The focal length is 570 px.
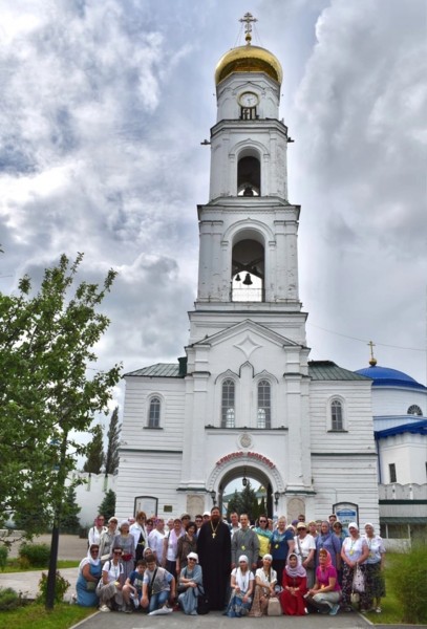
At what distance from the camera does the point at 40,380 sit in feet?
30.6

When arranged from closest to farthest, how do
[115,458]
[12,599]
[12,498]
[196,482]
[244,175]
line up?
[12,498] → [12,599] → [196,482] → [244,175] → [115,458]

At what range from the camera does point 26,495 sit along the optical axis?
8734mm

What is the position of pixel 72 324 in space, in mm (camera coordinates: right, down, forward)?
(-2672, 189, 10906)

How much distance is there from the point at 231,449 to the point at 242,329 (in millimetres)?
5230

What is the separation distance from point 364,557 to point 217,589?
2.92m

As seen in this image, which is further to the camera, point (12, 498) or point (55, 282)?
point (55, 282)

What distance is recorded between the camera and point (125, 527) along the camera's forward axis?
11703 mm

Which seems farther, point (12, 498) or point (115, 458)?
point (115, 458)

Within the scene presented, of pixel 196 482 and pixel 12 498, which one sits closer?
pixel 12 498

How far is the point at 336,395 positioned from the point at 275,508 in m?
5.55

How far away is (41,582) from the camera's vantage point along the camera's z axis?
37.8ft

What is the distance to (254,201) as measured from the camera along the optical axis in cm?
2850

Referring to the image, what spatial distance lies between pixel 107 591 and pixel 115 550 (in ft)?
2.37

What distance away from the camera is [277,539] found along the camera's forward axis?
12016 millimetres

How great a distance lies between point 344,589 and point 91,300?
7.62 m

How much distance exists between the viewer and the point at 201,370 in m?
24.4

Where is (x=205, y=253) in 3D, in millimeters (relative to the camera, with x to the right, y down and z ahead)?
(-405, -2963, 27703)

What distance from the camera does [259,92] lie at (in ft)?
104

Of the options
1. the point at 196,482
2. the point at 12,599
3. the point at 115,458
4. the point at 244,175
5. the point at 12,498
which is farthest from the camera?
the point at 115,458

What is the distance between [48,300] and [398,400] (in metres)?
33.9

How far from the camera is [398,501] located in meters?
26.4

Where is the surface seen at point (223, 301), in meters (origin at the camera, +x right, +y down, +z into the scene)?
(0.48, -0.61, 26.50)
